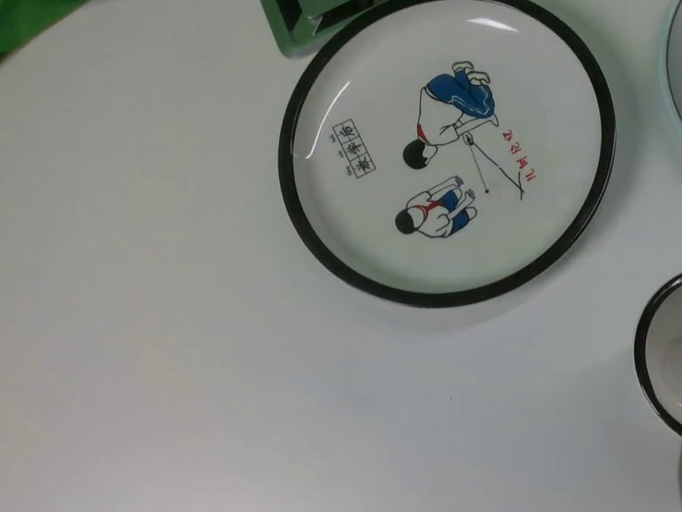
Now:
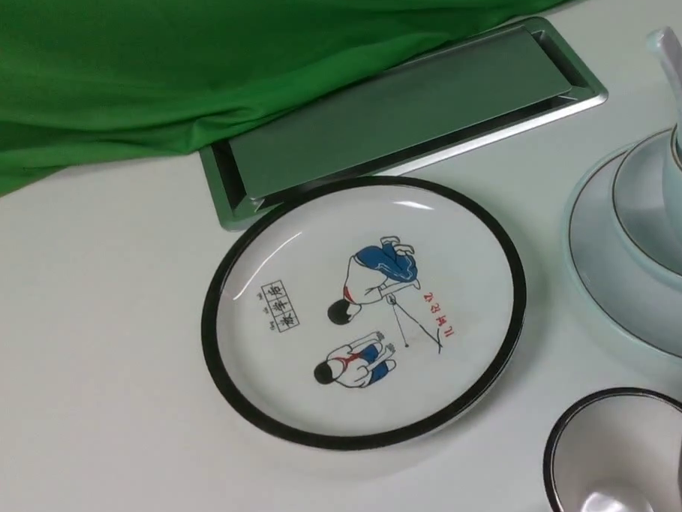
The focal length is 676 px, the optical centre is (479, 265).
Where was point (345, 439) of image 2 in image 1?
[432, 296]
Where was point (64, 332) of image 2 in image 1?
[145, 177]
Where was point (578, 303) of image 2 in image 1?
[673, 138]
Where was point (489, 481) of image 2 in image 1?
[575, 330]
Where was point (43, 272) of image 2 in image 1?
[110, 111]
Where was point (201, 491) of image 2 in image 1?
[301, 335]
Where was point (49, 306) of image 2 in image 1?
[125, 149]
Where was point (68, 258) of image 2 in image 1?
[132, 95]
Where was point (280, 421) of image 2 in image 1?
[366, 276]
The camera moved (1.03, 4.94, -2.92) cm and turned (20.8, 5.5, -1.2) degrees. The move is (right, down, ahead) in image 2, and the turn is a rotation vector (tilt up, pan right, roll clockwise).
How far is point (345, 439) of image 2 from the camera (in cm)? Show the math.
Match in image 1: (432, 296)
Lens distortion: small
With the camera's turn undone = (432, 296) rotated by (-20.8, -5.5, 1.2) degrees = (355, 558)
Parallax in y = 558 - 439 = 119 px
Pixels from centre = 558 - 265 = 293 px
Depth = (focal length * move down - pixels from centre * move ahead) / parallax = (676 * 4.94 - 293 * (-2.92)) / 119 = (3339.44 - (-855.56)) / 119 = 4195 / 119 = 35.3 cm
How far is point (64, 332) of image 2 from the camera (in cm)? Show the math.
Match in image 1: (145, 177)
Lens distortion: small
With the camera's turn undone = (145, 177) rotated by (-20.8, -5.5, 1.2) degrees = (52, 420)
Parallax in y = 420 - 332 = 88 px
Pixels from centre = 420 - 265 = 155 px
Depth = (focal length * move down - pixels from centre * move ahead) / parallax = (676 * 4.94 - 155 * (-2.92)) / 88 = (3339.44 - (-452.6)) / 88 = 3792.04 / 88 = 43.1 cm
